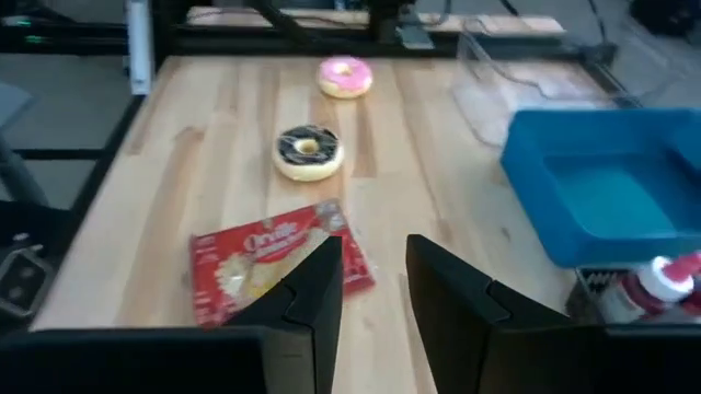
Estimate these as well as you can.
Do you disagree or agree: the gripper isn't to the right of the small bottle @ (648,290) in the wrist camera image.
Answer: Agree
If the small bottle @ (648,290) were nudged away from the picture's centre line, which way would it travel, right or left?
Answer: Right
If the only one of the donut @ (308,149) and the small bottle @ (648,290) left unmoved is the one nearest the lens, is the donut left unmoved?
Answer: No
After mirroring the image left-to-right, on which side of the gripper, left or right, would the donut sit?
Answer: Right
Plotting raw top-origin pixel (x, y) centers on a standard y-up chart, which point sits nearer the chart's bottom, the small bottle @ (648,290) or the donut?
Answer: The donut
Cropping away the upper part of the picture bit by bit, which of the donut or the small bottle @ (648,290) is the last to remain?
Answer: The small bottle
